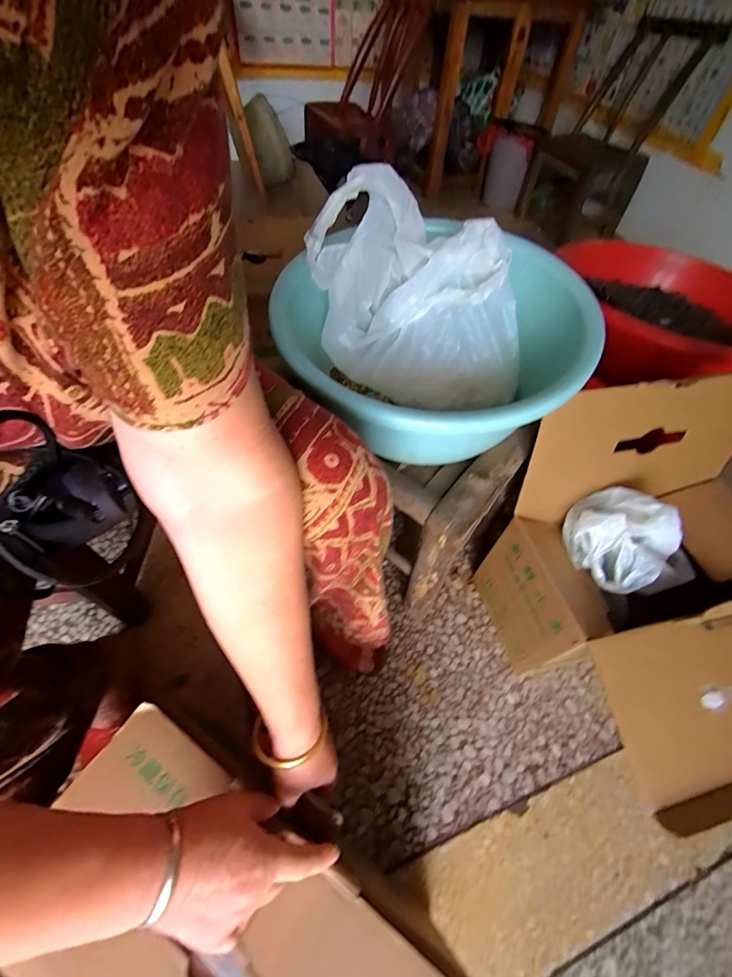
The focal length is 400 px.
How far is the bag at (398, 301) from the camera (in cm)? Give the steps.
Edges: (389, 165), (390, 402)
Actual size: about 29.7 cm
Size in pixels = sqrt((390 - 389)^2 + (402 - 165)^2) = 237 px
Distance from the camera = focal length * actual size / size in pixels = 400 * 29.7 / 237 = 50.1 cm
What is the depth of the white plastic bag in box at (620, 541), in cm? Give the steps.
Edges: (562, 538), (682, 538)
Actual size: about 16.9 cm
Size in pixels = 682 - 562 = 120 px
Distance from the camera = focal length * actual size / size in pixels = 400 * 16.9 / 120 = 56.3 cm
